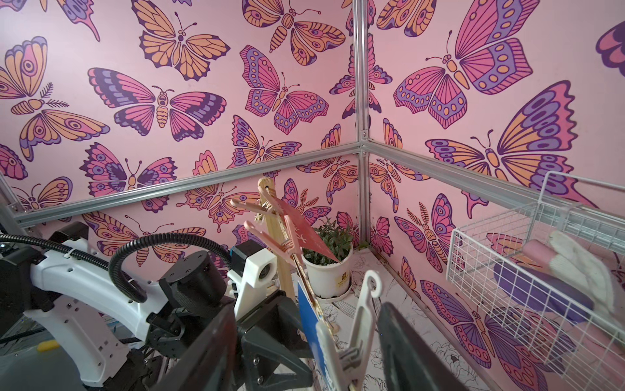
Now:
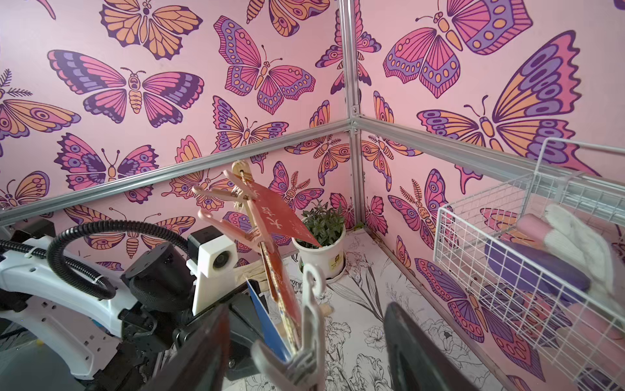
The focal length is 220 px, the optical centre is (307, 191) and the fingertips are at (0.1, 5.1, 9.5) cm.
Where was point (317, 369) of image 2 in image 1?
[360, 365]
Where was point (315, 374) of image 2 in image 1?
[358, 369]
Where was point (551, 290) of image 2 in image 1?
[559, 309]
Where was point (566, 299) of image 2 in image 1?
[572, 317]
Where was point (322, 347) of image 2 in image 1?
[368, 347]
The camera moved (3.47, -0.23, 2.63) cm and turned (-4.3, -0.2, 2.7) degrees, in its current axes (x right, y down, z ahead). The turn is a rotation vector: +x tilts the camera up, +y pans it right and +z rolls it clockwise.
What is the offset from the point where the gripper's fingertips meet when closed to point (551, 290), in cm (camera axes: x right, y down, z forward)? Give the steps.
In image 1: (559, 309)
Lens distortion: small, but non-square pixels can throw off triangulation
Depth by eye ≈ 21.2 cm
Right of the camera ≈ 23.7 cm
Down from the camera ≈ 8.9 cm
Offset = (right, down, depth) - fingertips = (23.7, 8.9, 21.2) - (0.1, 5.1, 9.5) = (23.6, 3.8, 11.7) cm
Between the fingers? no
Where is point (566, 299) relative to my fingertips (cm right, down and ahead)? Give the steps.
In image 1: (572, 317)
Lens distortion: small, but non-square pixels can throw off triangulation
Depth by eye ≈ 20.4 cm
Right of the camera ≈ 24.2 cm
Down from the camera ≈ 9.3 cm
Offset = (right, down, depth) - fingertips = (24.2, 9.3, 20.4) - (0.1, 5.1, 9.5) = (24.1, 4.2, 10.9) cm
Between the fingers? no
